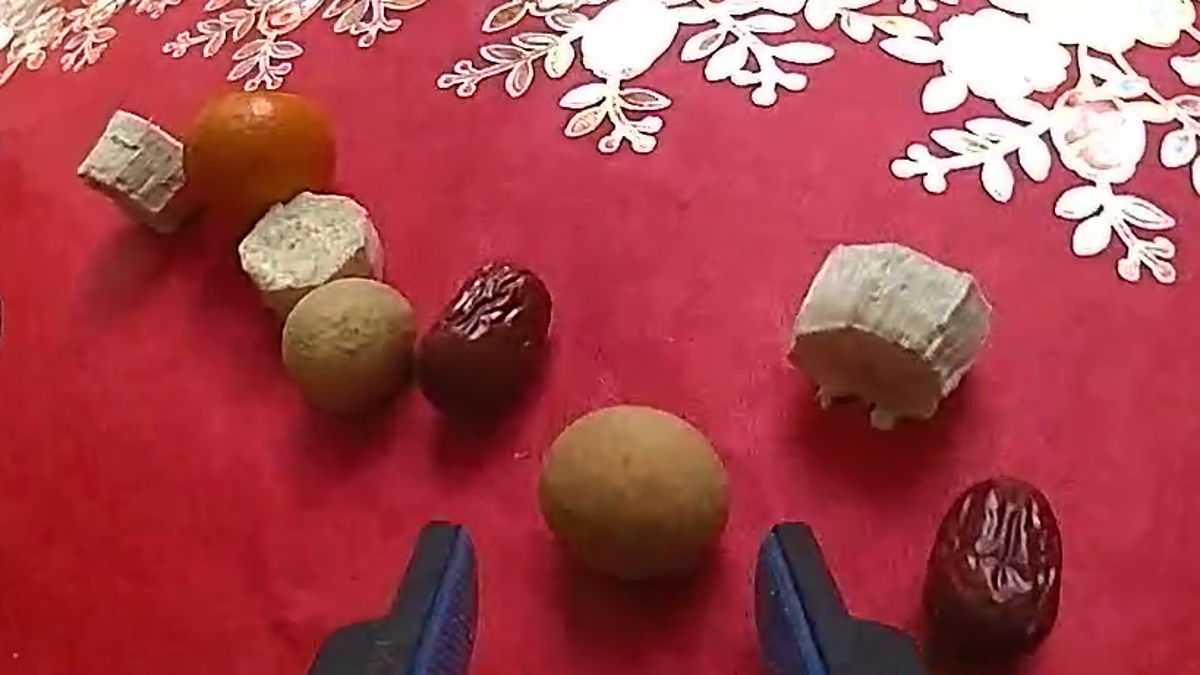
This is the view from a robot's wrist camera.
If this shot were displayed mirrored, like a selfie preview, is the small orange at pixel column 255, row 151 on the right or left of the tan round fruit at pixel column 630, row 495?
right
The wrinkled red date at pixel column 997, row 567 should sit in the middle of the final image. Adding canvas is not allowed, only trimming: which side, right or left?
left
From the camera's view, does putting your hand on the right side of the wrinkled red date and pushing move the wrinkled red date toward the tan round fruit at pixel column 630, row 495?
yes
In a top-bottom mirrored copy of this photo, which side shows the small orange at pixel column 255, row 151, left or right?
left
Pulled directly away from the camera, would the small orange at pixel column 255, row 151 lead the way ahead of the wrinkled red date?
yes
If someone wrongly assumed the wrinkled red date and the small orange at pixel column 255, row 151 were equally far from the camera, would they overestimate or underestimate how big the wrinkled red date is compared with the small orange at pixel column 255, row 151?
overestimate
